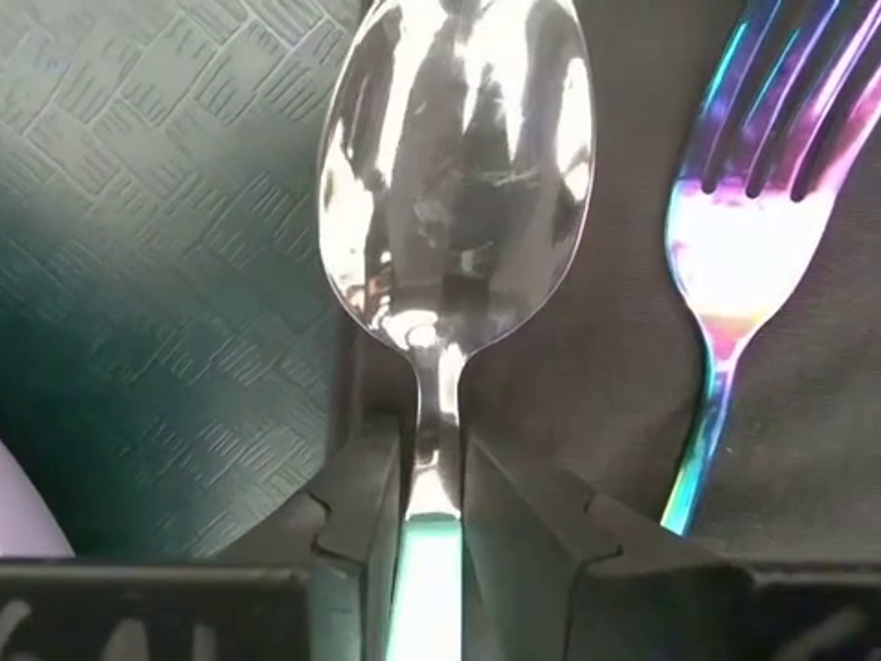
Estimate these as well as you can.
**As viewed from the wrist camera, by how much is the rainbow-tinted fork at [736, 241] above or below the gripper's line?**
Up 3.6 cm

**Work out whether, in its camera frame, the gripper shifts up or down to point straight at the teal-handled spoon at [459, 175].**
Up

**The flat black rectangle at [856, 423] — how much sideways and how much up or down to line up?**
Right 7.4 cm; up 0.5 cm

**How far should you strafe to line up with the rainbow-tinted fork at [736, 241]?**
Right 4.7 cm

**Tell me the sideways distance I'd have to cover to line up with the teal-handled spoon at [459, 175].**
Right 0.2 cm

